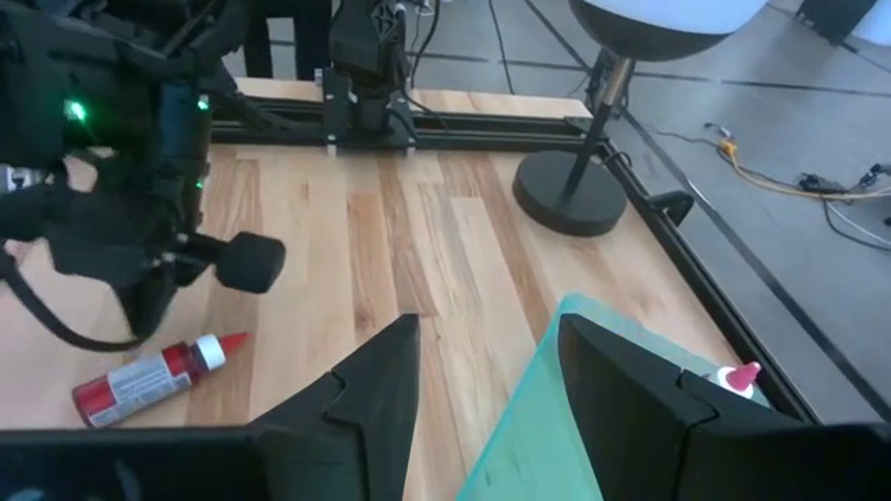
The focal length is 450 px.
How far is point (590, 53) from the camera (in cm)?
335.7
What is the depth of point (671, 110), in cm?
288.4
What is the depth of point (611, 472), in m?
0.080
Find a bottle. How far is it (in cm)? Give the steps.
Pixel: (137, 384)
Opposite edges: (154, 355), (172, 394)
Apparent span = √((172 − 154)² + (394 − 355)²) = 43 px
Actual span ≈ 3.2 cm
Distance = focal length × actual span ÷ apparent span = 450 × 3.2 ÷ 43 = 33.5 cm
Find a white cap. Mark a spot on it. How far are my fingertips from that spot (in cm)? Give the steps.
Where the fingertips would meet: pixel (490, 329), depth ≈ 10.9 cm
White cap: pixel (209, 343), depth ≈ 35.8 cm
Ahead = object depth − fingertip depth = 35.8 − 10.9 = 24.9 cm
Right of the fingertips ≈ -19.9 cm
Down from the fingertips ≈ 5.4 cm
Straight-line distance = √(ahead² + right² + down²) = √(24.9² + (-19.9)² + 5.4²) = 32.3 cm
